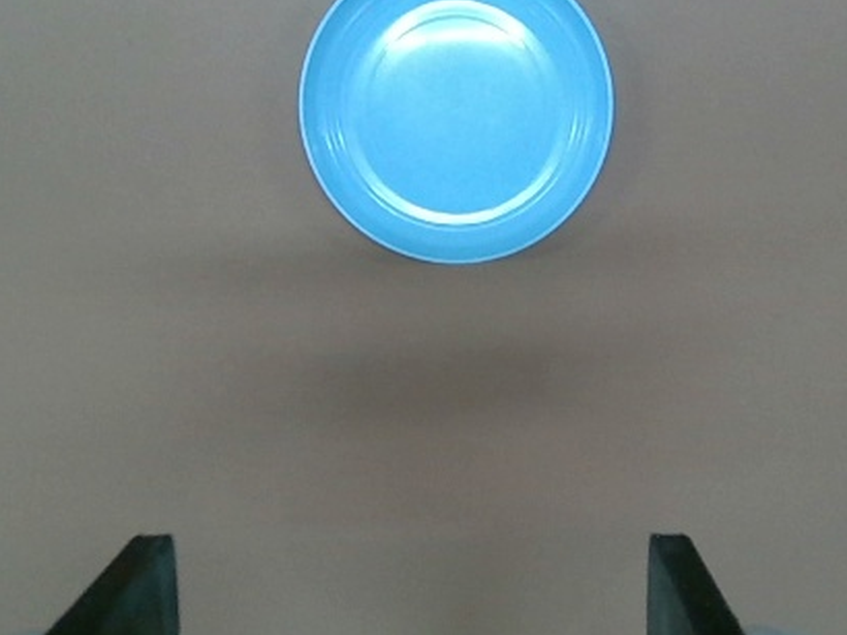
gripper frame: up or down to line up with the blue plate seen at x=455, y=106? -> up
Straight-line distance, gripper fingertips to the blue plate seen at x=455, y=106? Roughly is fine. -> approximately 0.39 m
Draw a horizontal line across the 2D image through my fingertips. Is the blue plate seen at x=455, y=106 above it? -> yes
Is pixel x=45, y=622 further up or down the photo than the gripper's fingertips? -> down
